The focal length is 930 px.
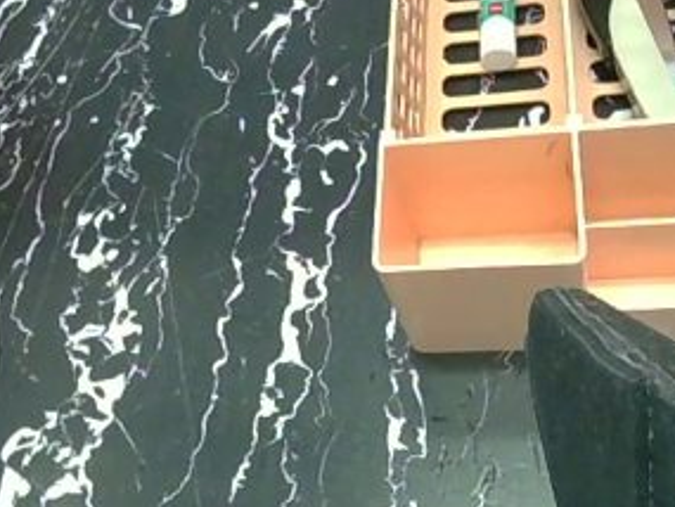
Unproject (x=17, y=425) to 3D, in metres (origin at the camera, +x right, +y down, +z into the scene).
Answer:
(-0.167, 0.089, 0.488)

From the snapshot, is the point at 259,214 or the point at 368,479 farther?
the point at 259,214

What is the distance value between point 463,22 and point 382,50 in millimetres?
50

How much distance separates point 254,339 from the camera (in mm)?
478

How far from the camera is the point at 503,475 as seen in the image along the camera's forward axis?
1.364 ft

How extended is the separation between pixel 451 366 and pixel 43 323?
227 mm

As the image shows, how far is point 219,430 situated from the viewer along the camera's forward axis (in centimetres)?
45.9

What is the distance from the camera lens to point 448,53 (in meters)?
0.529

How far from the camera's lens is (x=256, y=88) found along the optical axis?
1.828 ft

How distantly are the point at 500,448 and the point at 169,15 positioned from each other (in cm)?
35.8

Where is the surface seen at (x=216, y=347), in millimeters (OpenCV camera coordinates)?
(-62, 47, 481)

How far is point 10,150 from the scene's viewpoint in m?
0.584

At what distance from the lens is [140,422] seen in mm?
472

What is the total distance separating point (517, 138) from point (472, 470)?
14.8cm

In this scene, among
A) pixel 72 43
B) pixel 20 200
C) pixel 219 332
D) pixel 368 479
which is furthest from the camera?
pixel 72 43

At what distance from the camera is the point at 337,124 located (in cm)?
52.9

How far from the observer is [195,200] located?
0.529 metres

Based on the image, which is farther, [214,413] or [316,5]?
[316,5]

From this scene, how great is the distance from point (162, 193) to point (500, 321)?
0.223 metres

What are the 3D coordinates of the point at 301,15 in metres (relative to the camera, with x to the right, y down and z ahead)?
(-0.022, -0.150, 0.577)

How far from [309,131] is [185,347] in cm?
14.2

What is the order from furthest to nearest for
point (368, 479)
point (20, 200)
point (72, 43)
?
1. point (72, 43)
2. point (20, 200)
3. point (368, 479)

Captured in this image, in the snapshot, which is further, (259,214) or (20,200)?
(20,200)
